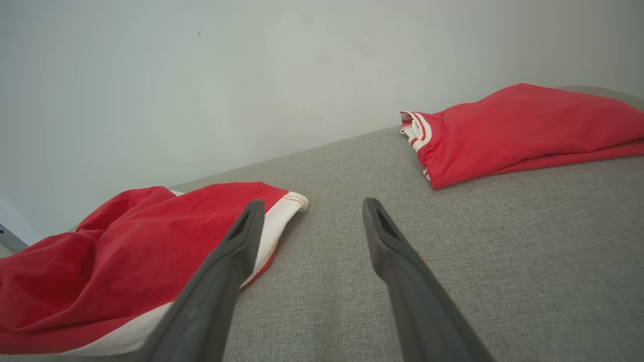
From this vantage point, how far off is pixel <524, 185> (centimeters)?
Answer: 20.1cm
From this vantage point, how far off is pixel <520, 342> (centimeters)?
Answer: 12.4cm
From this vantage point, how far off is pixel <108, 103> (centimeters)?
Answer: 56.8cm
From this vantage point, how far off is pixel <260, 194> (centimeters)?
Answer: 26.4cm
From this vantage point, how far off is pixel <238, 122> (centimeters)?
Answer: 56.7cm
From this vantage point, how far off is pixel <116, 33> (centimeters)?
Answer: 48.9cm
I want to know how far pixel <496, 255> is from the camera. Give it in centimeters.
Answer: 16.2cm
